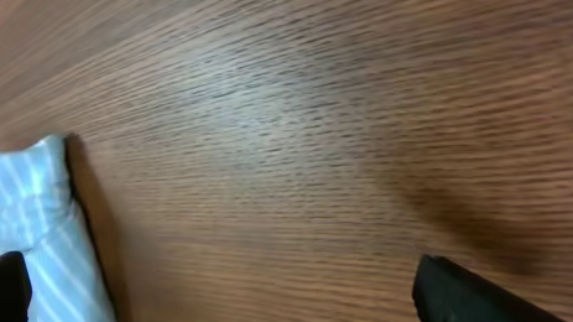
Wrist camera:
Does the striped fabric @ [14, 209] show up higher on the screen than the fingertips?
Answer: Yes.
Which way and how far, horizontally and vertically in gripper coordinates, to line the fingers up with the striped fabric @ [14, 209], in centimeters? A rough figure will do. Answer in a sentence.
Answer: You'd move 12 cm left and 6 cm down.
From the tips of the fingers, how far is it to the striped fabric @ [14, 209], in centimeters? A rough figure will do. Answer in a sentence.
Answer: The gap is 18 cm.
